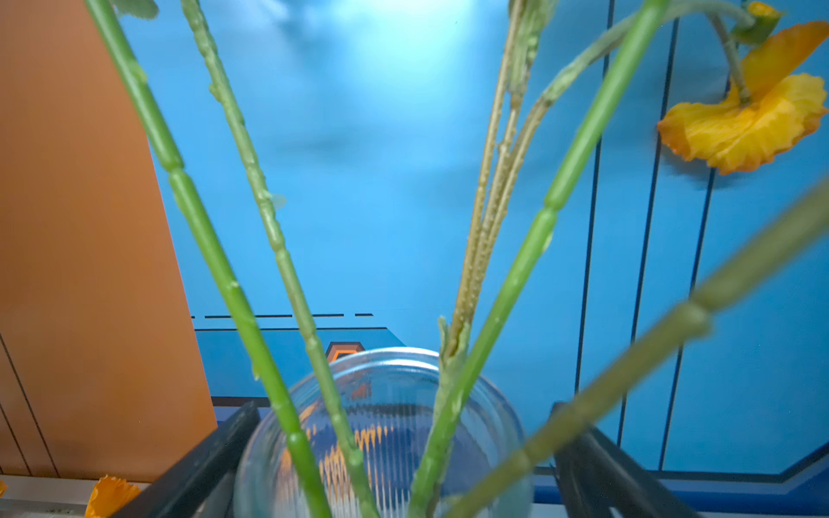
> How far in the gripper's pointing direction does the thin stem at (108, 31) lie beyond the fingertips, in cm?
Roughly 1.8 cm.
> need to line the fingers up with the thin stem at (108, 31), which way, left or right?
Left.
